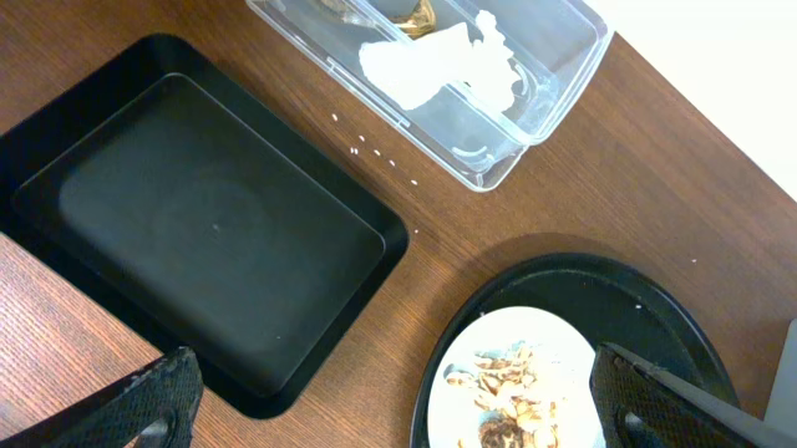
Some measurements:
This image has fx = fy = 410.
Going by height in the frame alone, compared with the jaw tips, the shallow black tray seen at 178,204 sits higher.
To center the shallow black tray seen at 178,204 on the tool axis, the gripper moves 18 cm left and 6 cm down.
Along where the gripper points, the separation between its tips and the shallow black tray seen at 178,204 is 23 cm.
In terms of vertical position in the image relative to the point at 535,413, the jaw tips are further up.
